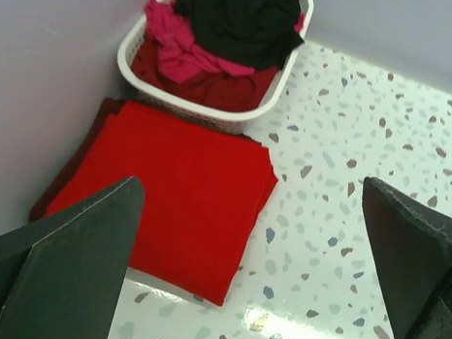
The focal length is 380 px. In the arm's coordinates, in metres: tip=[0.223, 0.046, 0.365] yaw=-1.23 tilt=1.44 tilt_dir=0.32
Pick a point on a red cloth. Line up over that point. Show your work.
Red cloth: pixel (209, 181)
Spot straight below the gripper: (208, 312)
Gap right in the image ≈ -0.014 m
Gap up in the image ≈ 0.147 m
Image right, in the arm's axes = (cos(yaw), sin(yaw)) = (cos(-1.23), sin(-1.23)) = (0.334, -0.942)
Image up, in the arm's axes = (-sin(yaw), cos(yaw)) = (0.942, 0.334)
Move = gap right · image right + gap up · image up = -0.014 · (0.334, -0.942) + 0.147 · (0.942, 0.334) = (0.134, 0.062) m
New position = tip + move = (0.223, 0.046) + (0.134, 0.062) = (0.357, 0.108) m
Length of the move = √(0.134² + 0.062²) = 0.148 m
Lined up before the move (within 0.02 m)? 0.148 ≥ 0.02, so no
